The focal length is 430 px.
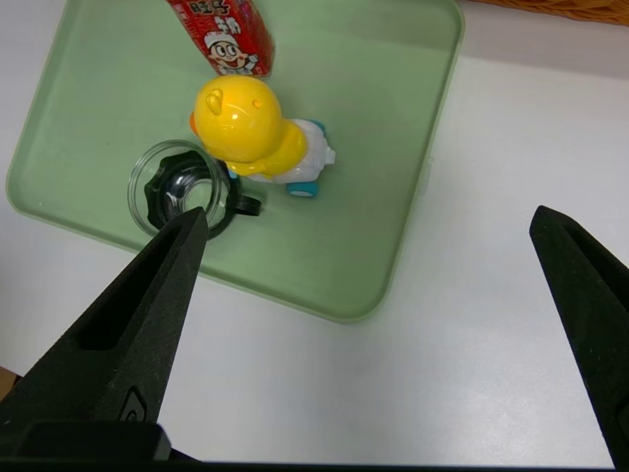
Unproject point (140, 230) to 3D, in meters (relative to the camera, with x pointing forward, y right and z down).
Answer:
(0.382, -0.154, -0.005)

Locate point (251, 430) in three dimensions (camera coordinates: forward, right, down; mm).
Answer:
(333, -49, 152)

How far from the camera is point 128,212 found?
0.389 m

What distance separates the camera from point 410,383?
30.6cm

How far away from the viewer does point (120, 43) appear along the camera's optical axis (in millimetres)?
418

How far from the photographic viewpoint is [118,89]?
41.1 centimetres

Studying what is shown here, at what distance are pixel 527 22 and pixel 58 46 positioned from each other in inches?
17.13

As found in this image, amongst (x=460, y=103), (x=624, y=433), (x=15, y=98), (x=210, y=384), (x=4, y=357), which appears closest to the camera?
(x=624, y=433)

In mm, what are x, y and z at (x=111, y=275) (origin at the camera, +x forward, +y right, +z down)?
(386, -181, 36)

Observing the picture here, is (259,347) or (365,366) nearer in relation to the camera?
(365,366)

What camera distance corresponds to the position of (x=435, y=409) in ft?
0.981

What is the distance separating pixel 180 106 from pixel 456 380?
1.069 ft

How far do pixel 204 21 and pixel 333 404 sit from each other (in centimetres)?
29.9

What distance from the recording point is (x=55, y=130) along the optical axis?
42.5 centimetres

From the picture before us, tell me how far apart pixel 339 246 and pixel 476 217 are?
0.344 feet

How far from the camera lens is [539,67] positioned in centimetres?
31.3

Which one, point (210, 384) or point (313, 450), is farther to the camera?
point (210, 384)

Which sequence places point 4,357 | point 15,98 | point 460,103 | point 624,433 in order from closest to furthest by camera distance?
point 624,433 < point 460,103 < point 4,357 < point 15,98

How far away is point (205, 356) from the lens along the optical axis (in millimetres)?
351

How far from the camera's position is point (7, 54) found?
458 millimetres

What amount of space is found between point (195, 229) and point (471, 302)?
243mm

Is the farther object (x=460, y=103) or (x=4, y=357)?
(x=4, y=357)

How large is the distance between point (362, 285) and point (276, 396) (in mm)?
110
